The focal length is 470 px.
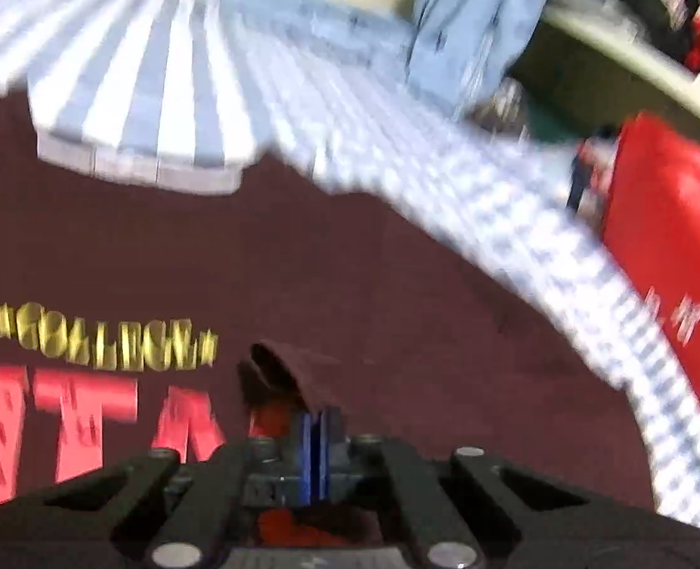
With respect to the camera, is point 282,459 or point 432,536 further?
point 282,459

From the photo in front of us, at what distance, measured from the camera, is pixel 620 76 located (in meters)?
1.107

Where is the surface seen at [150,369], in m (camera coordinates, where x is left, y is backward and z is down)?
(0.086, -0.189, 0.036)

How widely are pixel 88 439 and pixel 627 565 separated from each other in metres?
0.173

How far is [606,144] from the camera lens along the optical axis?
86.3 centimetres

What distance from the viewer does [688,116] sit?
0.883 metres

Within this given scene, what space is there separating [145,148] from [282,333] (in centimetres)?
20.6

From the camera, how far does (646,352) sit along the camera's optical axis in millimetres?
484

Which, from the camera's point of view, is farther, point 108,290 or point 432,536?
point 108,290

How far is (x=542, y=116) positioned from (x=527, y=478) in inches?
45.17

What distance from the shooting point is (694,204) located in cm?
46.7

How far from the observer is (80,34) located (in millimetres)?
480

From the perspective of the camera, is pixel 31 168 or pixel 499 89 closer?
pixel 31 168

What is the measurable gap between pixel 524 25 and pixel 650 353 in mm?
800

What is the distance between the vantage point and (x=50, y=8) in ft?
1.710

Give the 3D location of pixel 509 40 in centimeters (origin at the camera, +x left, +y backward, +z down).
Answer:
(-37.1, -92.3, -55.6)

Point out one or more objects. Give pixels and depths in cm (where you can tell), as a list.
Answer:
- dark maroon T-shirt (343,261)
- checked bedsheet (159,77): 45.8 cm

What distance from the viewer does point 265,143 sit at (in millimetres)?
431
